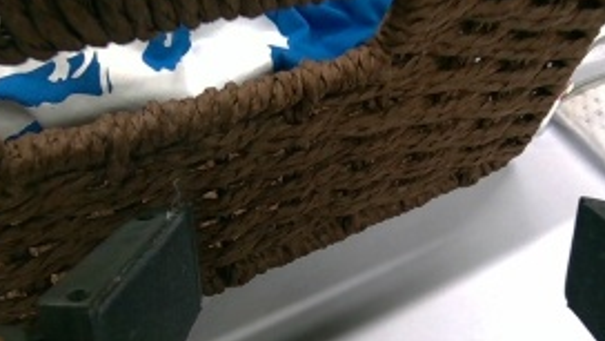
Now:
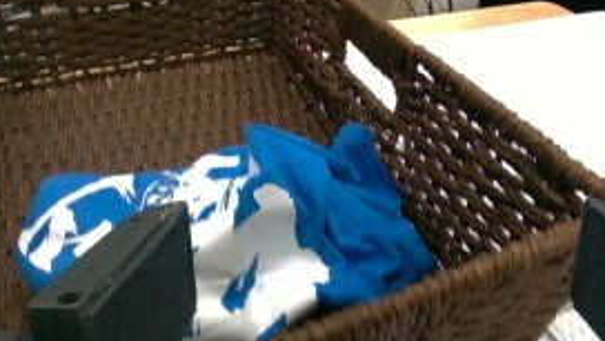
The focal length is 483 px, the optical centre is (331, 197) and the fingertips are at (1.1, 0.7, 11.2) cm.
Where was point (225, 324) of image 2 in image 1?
[150, 84]
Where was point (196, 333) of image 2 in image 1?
[109, 91]
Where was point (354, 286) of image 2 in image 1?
[319, 53]
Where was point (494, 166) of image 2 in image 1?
out of view
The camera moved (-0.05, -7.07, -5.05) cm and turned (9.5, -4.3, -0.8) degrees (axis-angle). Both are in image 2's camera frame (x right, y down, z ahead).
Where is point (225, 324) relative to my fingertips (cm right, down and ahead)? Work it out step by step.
Same point in image 1: (150, 84)
Lens distortion: small
Corrected for the turn = (150, 84) rotated by (-9.5, 4.3, 0.8) degrees = (195, 166)
Shift in y = 166 − 324 = -158 px
Pixels from centre = 166 − 197 = -31 px
Depth = (focal length × move down − pixels from centre × move ahead) ÷ shift = (483 × (-7.07) − (-31) × (-5.05)) ÷ (-158) = (-3414.81 − 156.55) ÷ (-158) = -3571.36 ÷ (-158) = 22.6 cm
Right of the camera = (x − centre x) × depth ÷ focal length = (225 − 331) × 22.6 ÷ 483 = -5.0 cm
Down from the camera = (y − centre y) × depth ÷ focal length = (324 − 197) × 22.6 ÷ 483 = 5.9 cm
Offset = (right, down, depth) − fingertips = (-5.0, 5.9, 22.6) − (1.1, 0.7, 11.2) = (-6.1, 5.2, 11.4) cm
Would closing now pinch that exact spot? no
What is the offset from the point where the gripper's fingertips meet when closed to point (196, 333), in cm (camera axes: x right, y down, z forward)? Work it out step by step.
Same point in image 1: (109, 91)
Lens distortion: small
Corrected for the turn = (109, 91) rotated by (-9.5, 4.3, 0.8) degrees = (157, 172)
Shift in y = 172 − 333 = -161 px
Pixels from centre = 172 − 197 = -25 px
Depth = (focal length × move down − pixels from centre × move ahead) ÷ shift = (483 × (-7.07) − (-25) × (-5.05)) ÷ (-161) = (-3414.81 − 126.25) ÷ (-161) = -3541.06 ÷ (-161) = 22.0 cm
Right of the camera = (x − centre x) × depth ÷ focal length = (196 − 331) × 22.0 ÷ 483 = -6.1 cm
Down from the camera = (y − centre y) × depth ÷ focal length = (333 − 197) × 22.0 ÷ 483 = 6.2 cm
Offset = (right, down, depth) − fingertips = (-6.1, 6.2, 22.0) − (1.1, 0.7, 11.2) = (-7.2, 5.5, 10.8) cm
Would closing now pinch that exact spot? no
